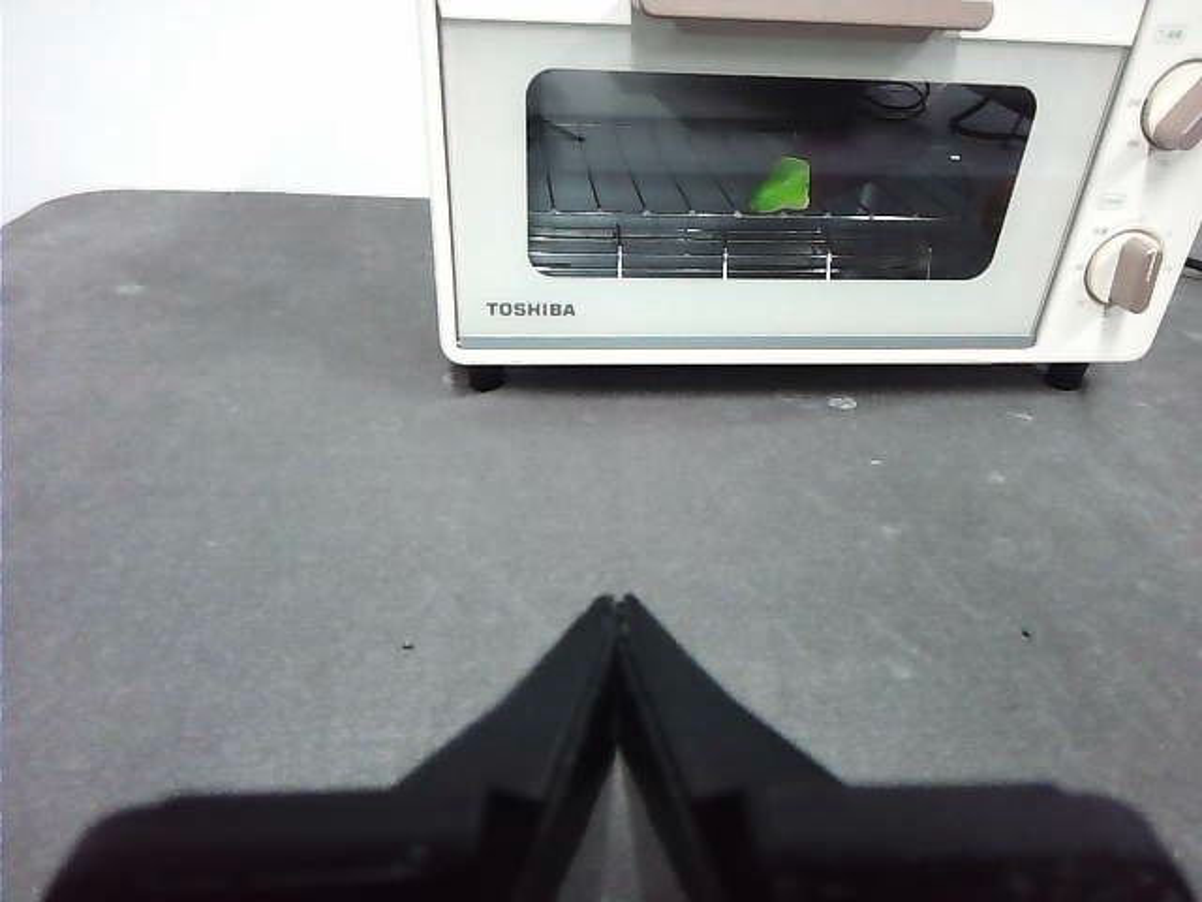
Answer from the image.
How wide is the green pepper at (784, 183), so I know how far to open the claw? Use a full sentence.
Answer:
The span of the green pepper at (784, 183) from edge to edge is 0.8 in.
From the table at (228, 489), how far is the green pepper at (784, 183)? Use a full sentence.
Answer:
distance from the table at (228, 489) to the green pepper at (784, 183) is roughly 10.9 in
